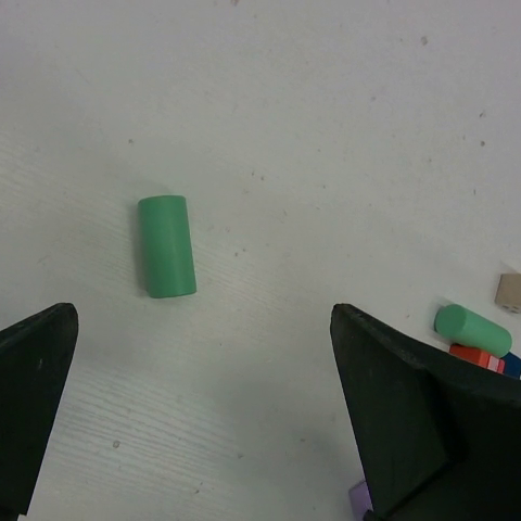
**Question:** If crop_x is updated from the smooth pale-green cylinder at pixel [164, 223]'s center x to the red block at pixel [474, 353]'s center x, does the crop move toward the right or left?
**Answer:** Right.

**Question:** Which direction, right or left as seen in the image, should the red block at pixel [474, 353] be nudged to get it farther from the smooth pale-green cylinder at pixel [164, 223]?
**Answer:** Right.

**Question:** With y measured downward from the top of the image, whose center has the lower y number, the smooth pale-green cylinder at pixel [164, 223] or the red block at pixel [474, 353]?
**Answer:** The smooth pale-green cylinder.

